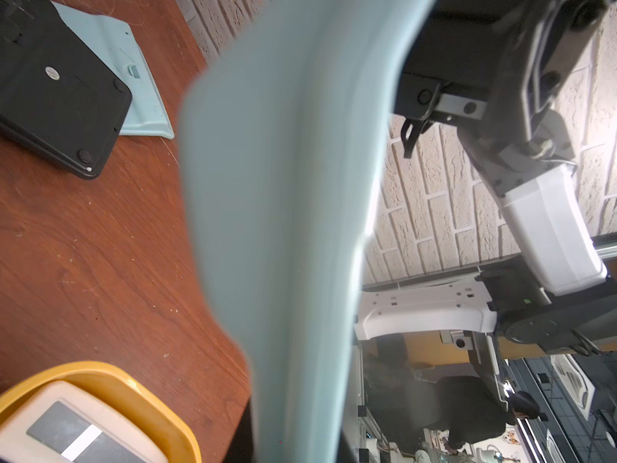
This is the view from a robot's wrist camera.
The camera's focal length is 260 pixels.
So how far away from us is point x=65, y=107 in this picture, in centimeters? Digits only.
Answer:
20.2
How much distance separates the camera from the calculator located at x=41, y=85, in centimeters? Digits only.
Answer:
18.7
Given point x=597, y=86 and point x=31, y=194, return the one farther from the camera.
Answer:
point x=597, y=86
Find the distance between point x=454, y=308 and the camera. In centimeters, please. Digits only.
Answer:
41.5
Would point x=124, y=401 be farther from the viewpoint than point x=80, y=191?
Answer:
No.
From this vantage point, how far off is point x=133, y=433, in centimeters? Digits only.
Answer:
18.5
need distance point x=597, y=86 to the calculator located at x=41, y=85
In centimeters, please. Digits only.
Answer:
78.1
